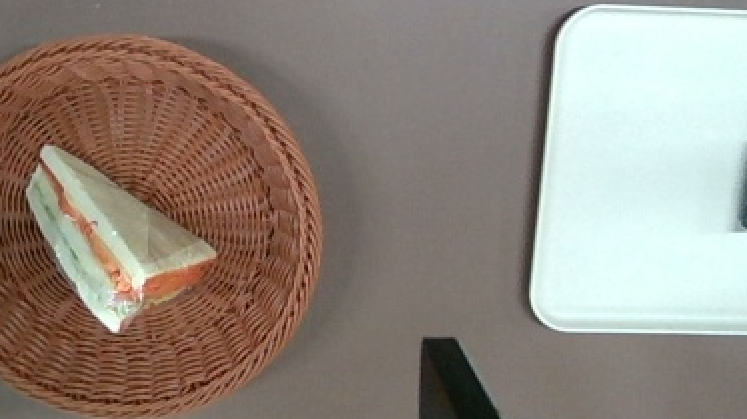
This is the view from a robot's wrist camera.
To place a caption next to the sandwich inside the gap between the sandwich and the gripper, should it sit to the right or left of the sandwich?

Right

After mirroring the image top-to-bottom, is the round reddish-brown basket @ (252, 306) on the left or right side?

Left

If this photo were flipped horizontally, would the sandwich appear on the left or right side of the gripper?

Right

